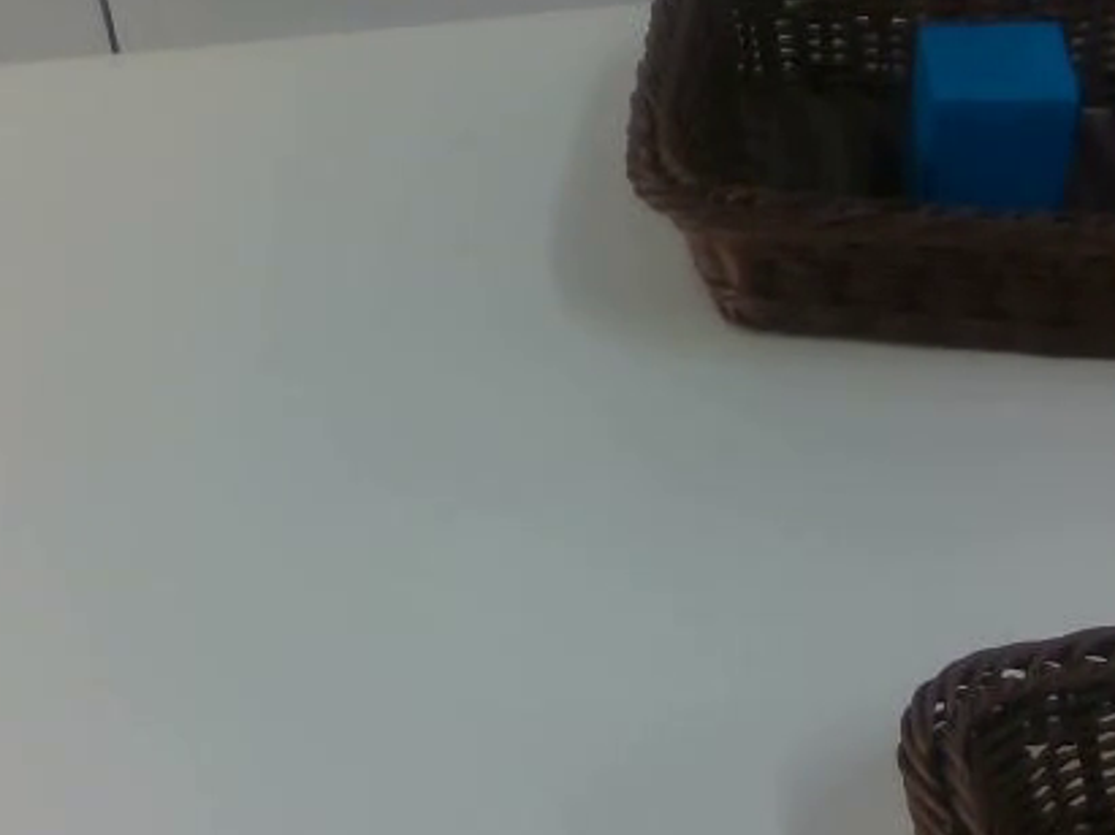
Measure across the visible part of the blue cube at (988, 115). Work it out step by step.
Actual span ≈ 5.6 cm
Edge pixels: (909, 110), (1077, 121)
Span in pixels = √((1077 - 909)² + (121 - 110)²) = 168 px
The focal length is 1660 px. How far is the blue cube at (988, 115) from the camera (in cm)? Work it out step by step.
Distance from the camera = focal length · actual span / span in pixels = 1660 · 5.6 / 168 = 55.3 cm
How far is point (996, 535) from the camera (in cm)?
53.4
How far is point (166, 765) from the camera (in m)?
0.49
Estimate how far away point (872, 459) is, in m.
0.56
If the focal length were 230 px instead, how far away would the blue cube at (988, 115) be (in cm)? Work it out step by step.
Distance from the camera = focal length · actual span / span in pixels = 230 · 5.6 / 168 = 7.7 cm
